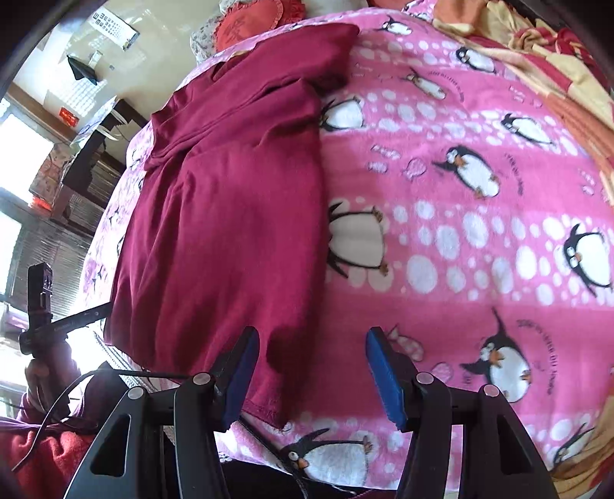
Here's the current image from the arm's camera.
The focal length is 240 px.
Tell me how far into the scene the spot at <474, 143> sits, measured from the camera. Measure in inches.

5 in

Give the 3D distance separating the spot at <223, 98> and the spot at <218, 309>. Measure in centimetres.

31 cm

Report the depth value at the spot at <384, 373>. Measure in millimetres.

84 mm

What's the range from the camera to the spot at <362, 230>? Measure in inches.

6 in

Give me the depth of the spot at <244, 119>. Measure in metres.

0.22 m

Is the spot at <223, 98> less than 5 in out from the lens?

Nope

